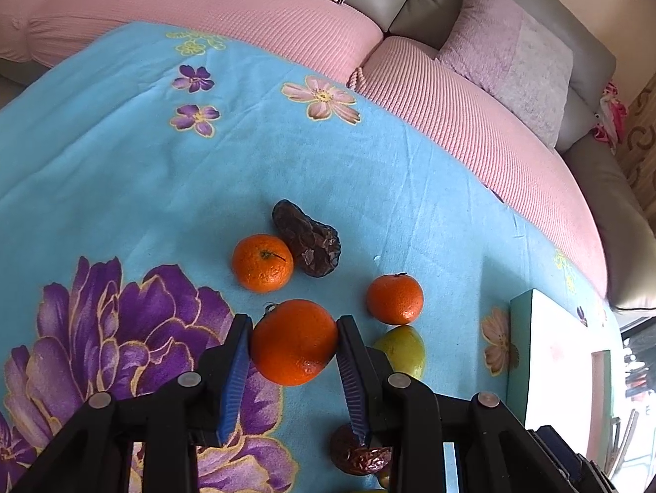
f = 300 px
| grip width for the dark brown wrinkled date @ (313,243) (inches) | 1.1 |
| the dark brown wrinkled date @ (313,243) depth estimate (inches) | 7.2 |
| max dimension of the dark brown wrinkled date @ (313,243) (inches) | 1.9 |
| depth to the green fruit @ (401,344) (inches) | 6.5 |
